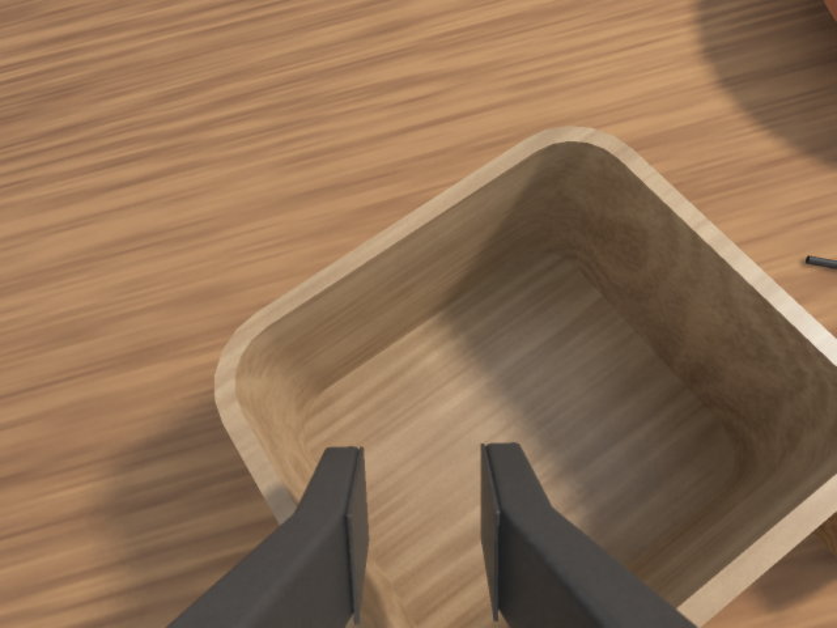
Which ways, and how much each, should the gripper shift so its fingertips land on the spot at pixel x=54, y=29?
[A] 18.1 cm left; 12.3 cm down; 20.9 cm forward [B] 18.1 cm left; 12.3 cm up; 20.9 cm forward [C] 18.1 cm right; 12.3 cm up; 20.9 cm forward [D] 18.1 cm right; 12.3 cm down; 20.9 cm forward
[B]

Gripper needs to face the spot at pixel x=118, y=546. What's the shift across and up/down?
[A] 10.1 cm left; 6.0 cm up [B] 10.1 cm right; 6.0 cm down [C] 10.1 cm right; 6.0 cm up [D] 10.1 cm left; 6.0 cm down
[D]

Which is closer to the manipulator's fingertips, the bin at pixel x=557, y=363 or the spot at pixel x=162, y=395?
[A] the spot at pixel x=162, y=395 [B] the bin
[B]

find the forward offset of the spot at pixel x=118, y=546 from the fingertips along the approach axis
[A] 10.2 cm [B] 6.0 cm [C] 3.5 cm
[B]

